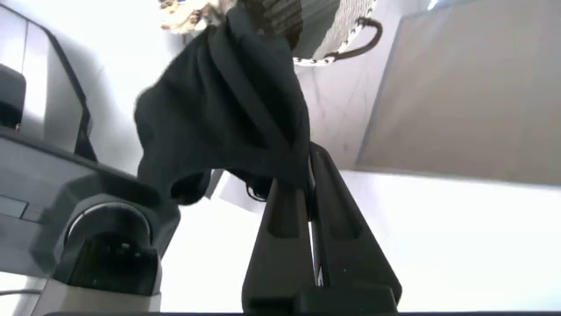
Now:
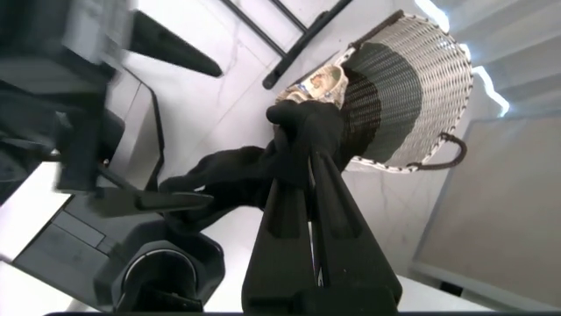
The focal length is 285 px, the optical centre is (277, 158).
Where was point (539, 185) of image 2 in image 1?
[465, 73]
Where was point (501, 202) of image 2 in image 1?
[435, 95]
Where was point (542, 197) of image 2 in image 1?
[468, 83]
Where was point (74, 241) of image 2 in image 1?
out of view
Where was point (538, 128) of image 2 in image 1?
[464, 17]
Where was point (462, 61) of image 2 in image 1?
out of view
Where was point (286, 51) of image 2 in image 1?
out of view
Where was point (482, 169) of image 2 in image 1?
[417, 67]
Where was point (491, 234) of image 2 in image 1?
[427, 126]
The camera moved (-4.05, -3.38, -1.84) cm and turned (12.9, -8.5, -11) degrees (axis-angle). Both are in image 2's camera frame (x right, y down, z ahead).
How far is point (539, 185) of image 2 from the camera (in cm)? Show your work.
Match in image 1: (465, 73)
Lens distortion: too large to triangulate
Depth ≈ 102.3 cm
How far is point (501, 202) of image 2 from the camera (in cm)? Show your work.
Match in image 1: (435, 95)
Lens distortion: small
Without the rotation = (435, 95) rotated by (-12.9, 8.5, 11) degrees = (497, 195)
Shift in y = 195 - 202 = -7 px, too small to triangulate
Depth ≈ 107.7 cm
